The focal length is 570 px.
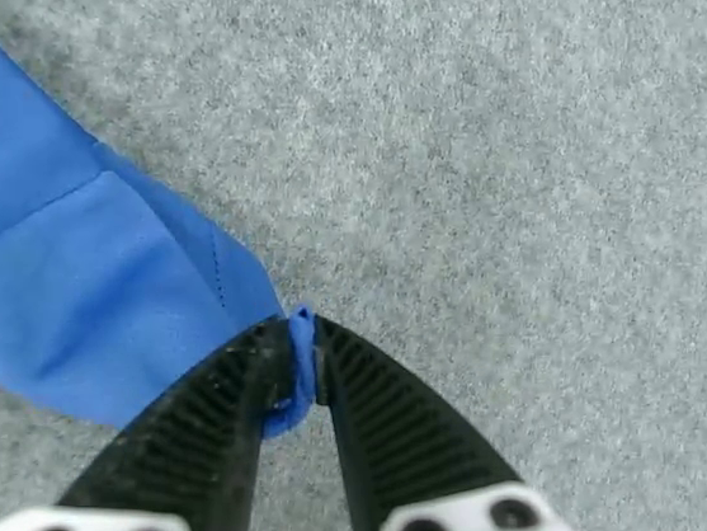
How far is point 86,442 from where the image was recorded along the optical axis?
18.1cm

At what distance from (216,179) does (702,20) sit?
10.92 inches

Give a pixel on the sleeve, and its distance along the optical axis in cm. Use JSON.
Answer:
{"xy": [105, 273], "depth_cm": 15.1}

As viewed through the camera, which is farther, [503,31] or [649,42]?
[649,42]

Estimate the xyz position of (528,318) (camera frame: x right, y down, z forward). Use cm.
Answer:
(8.0, 2.4, 26.7)

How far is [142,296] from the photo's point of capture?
15.4 cm

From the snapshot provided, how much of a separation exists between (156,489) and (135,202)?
0.298 ft

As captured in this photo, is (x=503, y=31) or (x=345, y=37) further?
(x=503, y=31)

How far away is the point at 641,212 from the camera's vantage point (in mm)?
298

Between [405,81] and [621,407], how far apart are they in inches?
7.91

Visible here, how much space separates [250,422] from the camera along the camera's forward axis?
4.09 inches

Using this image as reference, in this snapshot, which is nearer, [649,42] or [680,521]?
[649,42]

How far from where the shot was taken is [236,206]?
198 millimetres

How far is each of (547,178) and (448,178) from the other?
0.06 meters

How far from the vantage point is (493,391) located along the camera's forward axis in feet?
0.85

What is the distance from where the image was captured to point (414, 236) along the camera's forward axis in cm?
23.4

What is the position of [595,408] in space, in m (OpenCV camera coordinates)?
(0.121, 0.071, 0.293)

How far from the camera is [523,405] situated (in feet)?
0.88
